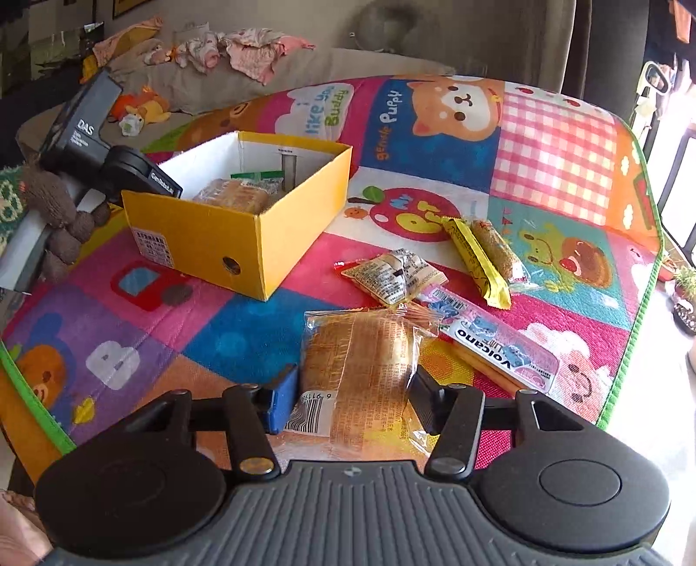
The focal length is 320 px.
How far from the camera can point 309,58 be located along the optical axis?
38.12 inches

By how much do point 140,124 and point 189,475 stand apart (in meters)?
1.465

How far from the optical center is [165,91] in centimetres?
121.2

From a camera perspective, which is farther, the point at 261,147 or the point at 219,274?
the point at 261,147

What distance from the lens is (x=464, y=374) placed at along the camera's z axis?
219 millimetres

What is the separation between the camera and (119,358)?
0.193 m

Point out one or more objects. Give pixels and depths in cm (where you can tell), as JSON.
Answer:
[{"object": "grey sofa", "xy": [261, 92]}, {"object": "pink Volcano packet", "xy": [500, 344], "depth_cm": 21.3}, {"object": "yellow bar", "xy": [479, 261], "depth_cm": 28.9}, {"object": "box", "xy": [209, 235], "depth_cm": 22.9}, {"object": "tan packet", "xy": [392, 279], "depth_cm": 26.3}, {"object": "brown stick", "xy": [496, 248], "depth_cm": 31.1}]

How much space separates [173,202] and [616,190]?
57.4 centimetres

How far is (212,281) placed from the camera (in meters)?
0.264

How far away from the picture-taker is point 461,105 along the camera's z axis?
1.354 ft

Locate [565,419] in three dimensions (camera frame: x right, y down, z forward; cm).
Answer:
(5.6, 3.3, 6.8)

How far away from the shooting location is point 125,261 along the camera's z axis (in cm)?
27.5

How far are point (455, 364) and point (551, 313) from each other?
13.4cm

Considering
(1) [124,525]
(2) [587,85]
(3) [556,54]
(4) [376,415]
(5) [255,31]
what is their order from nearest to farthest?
(1) [124,525] → (4) [376,415] → (3) [556,54] → (2) [587,85] → (5) [255,31]

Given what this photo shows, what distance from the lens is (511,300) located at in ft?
0.934

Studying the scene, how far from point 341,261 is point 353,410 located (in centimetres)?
19.9

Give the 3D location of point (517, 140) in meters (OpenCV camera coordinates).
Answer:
(0.241, -0.223, 0.394)

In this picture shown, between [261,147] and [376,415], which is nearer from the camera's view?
[376,415]
